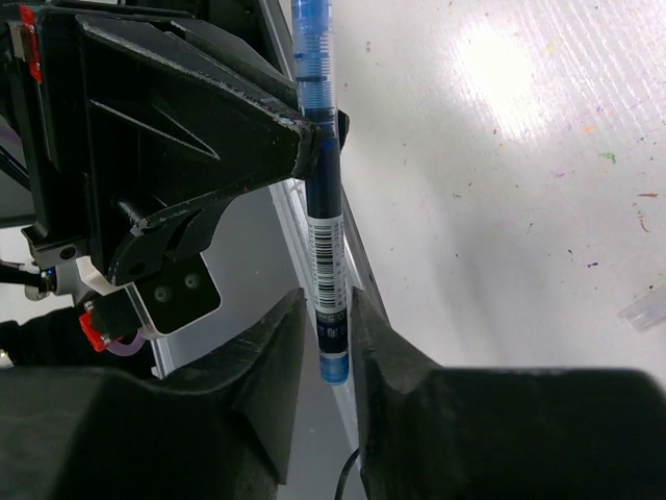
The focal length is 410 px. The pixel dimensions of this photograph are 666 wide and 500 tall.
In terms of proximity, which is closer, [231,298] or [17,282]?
[231,298]

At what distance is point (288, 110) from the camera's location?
100mm

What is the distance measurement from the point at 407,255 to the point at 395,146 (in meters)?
0.098

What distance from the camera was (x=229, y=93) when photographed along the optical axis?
0.347 feet

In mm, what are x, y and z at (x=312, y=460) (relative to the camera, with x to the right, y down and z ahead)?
(-33, 254, 485)

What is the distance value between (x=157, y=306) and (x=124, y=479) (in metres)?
0.193

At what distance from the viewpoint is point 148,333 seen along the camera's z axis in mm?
212

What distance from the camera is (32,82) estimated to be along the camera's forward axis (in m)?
0.128

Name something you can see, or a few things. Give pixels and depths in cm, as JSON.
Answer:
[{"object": "blue pen", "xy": [321, 199], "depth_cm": 10.6}]

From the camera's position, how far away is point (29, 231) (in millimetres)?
161

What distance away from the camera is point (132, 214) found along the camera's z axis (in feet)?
0.484

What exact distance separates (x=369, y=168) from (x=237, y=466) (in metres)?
0.343

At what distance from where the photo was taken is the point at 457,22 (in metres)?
0.313

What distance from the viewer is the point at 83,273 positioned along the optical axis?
202 mm

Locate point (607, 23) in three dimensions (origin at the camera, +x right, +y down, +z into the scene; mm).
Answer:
(163, -137, 248)

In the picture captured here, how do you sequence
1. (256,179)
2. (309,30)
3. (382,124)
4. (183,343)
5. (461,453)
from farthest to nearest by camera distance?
(183,343) > (382,124) > (256,179) > (309,30) > (461,453)

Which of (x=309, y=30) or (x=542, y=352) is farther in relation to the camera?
(x=542, y=352)

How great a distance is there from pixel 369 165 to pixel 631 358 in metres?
0.251
